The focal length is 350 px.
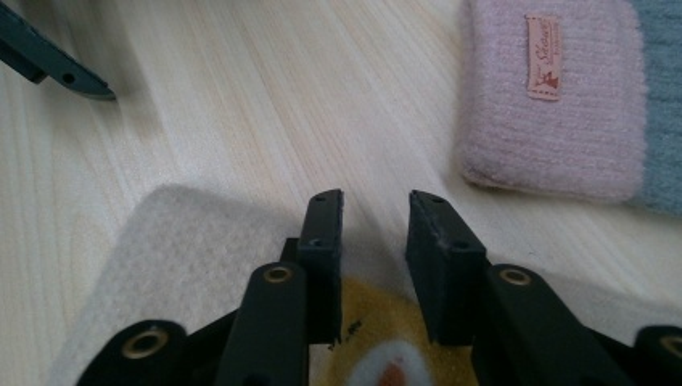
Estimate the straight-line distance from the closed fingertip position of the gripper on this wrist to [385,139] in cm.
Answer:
3.0

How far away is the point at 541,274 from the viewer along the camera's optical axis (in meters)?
0.109

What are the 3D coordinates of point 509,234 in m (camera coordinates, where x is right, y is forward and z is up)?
(0.055, 0.114, -0.014)

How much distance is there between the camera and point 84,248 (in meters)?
0.118

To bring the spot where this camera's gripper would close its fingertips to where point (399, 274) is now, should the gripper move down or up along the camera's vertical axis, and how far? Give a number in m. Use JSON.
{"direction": "down", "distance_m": 0.019}

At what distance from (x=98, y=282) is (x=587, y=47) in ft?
0.587

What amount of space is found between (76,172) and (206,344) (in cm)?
10.3

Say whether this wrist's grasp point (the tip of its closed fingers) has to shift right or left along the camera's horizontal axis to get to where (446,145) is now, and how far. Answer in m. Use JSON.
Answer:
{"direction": "right", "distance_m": 0.029}

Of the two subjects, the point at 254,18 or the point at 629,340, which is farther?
the point at 254,18

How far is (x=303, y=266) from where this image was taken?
7.1cm

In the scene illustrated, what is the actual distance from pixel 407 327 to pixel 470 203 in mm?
45

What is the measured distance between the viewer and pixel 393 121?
5.03 inches

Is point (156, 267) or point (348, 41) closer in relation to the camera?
point (156, 267)

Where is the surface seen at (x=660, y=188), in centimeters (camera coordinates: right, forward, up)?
(9.6, 10.4, 0.1)

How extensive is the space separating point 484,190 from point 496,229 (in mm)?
13

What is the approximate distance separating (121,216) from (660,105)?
18.3cm

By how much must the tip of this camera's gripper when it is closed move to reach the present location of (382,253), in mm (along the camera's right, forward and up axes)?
(5, 1, -13)

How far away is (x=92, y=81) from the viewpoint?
0.377 ft

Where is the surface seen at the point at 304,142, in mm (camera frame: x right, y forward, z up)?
(-13, 127, 18)

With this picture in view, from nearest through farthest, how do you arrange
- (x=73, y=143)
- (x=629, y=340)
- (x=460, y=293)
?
1. (x=460, y=293)
2. (x=629, y=340)
3. (x=73, y=143)

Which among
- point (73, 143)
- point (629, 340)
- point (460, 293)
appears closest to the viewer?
point (460, 293)

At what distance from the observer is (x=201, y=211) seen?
0.396 ft

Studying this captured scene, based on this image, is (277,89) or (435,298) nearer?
(435,298)

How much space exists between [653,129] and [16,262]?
0.700 ft

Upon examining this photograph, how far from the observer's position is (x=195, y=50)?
0.467ft

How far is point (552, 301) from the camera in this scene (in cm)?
6.0

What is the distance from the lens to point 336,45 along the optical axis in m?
0.139
